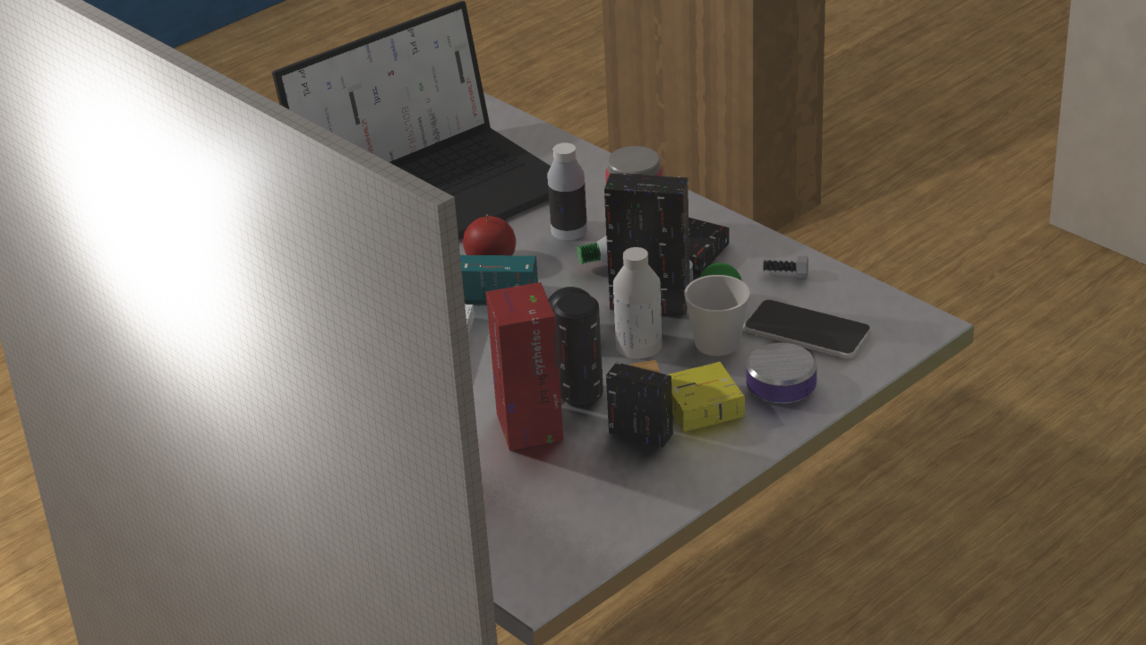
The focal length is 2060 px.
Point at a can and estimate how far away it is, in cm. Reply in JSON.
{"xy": [579, 348], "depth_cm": 243.1}
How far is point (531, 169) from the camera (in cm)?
292.4
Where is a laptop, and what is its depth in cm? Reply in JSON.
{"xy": [420, 112], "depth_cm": 295.3}
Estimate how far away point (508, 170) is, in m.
2.925
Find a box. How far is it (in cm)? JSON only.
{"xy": [525, 365], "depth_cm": 235.6}
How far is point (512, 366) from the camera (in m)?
2.353
